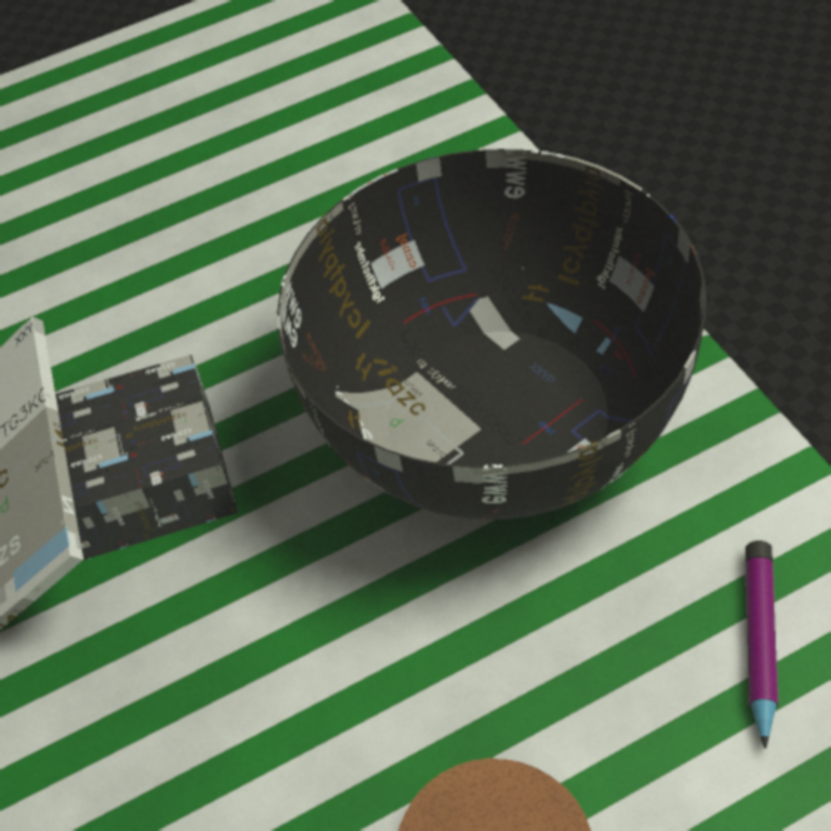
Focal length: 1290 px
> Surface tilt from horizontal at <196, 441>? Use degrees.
0
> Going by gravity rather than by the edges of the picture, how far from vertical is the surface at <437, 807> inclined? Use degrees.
90
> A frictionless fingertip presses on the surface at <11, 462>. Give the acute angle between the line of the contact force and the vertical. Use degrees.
35
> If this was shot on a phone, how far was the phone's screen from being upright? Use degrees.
52
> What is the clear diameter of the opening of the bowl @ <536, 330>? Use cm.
22
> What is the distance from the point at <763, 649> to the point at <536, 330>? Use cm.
25
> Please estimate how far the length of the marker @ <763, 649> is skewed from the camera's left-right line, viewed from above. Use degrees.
83
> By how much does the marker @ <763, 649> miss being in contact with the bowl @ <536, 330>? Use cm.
8
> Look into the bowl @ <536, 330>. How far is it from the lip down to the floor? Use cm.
11
